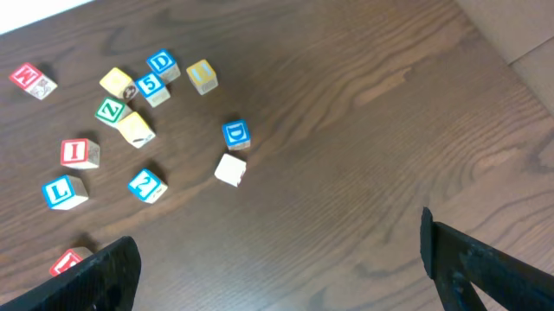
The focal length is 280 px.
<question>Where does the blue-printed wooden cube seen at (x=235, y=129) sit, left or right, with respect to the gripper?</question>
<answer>My answer: left.</answer>
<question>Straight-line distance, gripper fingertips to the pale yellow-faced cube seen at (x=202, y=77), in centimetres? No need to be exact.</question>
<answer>That's about 34 cm.</answer>
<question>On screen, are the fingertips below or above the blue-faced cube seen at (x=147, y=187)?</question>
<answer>In the picture, the fingertips are below the blue-faced cube seen at (x=147, y=187).</answer>
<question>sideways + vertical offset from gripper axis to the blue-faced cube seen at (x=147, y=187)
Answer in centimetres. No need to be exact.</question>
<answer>The alignment correction needed for the blue-faced cube seen at (x=147, y=187) in the gripper's own frame is 15 cm to the left and 10 cm down.</answer>
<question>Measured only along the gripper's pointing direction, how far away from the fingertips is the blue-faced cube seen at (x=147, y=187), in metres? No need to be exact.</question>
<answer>Looks like 0.22 m.</answer>
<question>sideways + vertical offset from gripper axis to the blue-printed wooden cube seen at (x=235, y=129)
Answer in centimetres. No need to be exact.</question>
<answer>It's 5 cm to the left and 5 cm down.</answer>
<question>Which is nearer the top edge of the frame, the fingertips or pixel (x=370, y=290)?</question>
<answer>The fingertips are closer to the top edge than pixel (x=370, y=290).</answer>
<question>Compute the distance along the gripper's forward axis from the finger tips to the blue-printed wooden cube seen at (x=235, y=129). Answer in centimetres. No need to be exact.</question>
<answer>Around 28 cm forward.</answer>
